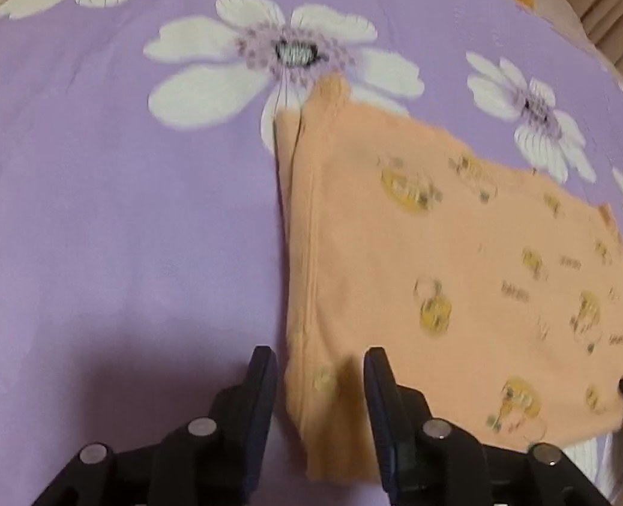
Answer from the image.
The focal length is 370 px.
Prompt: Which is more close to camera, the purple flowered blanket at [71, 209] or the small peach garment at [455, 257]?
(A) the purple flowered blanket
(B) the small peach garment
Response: A

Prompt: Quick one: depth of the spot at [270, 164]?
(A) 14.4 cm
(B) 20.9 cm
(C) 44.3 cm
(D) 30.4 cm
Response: B

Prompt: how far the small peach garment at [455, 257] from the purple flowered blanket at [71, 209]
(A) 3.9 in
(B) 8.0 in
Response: B

